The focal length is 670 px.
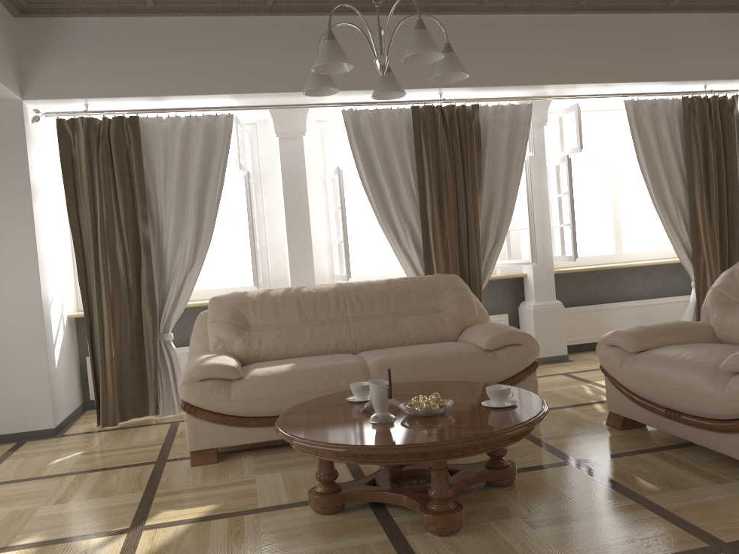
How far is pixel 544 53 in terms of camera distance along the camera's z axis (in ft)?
17.3

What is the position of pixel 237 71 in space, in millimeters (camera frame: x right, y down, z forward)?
(-945, -1472, 4804)

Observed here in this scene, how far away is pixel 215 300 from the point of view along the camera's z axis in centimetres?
437

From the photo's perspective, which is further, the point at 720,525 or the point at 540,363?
the point at 540,363

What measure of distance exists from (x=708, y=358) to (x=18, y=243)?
4236mm

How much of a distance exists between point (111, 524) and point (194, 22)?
3.42m

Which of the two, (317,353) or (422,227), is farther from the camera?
(422,227)

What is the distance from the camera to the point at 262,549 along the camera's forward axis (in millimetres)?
2493

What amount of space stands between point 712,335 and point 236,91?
347 centimetres

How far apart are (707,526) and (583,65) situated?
3970mm

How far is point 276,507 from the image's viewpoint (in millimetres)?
2908

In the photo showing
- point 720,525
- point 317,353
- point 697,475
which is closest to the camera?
point 720,525

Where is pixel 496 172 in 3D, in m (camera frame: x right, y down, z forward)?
(1.02, -0.84, 5.40)

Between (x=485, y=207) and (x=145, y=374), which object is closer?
(x=145, y=374)

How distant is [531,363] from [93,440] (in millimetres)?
2866

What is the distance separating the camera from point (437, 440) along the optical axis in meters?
2.35

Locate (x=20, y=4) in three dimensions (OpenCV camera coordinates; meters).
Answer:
(-2.27, -1.78, 4.36)

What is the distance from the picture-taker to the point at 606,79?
539cm

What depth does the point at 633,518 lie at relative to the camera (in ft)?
8.19

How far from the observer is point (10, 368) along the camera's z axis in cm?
453

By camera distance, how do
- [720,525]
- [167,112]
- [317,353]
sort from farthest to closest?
[167,112] > [317,353] > [720,525]

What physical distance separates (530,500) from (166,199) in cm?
338

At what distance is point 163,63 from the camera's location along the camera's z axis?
4700 millimetres
